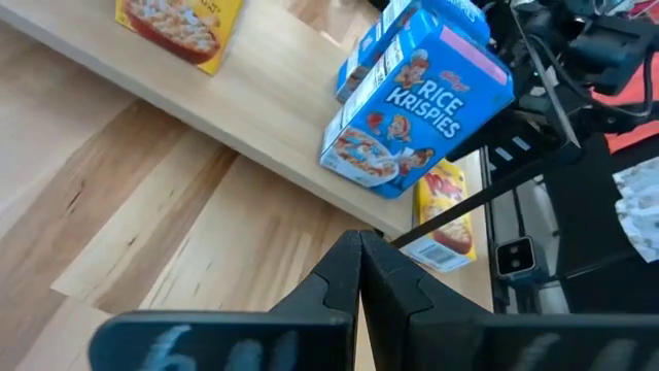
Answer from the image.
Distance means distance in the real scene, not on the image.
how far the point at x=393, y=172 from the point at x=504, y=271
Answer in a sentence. I'd say 223 millimetres.
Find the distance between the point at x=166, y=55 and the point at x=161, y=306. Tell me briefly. Looks like 172 millimetres.
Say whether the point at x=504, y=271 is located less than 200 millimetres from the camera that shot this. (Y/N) N
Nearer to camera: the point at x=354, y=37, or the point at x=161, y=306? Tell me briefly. Closer: the point at x=161, y=306
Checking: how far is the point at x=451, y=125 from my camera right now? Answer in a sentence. That's 221 millimetres.
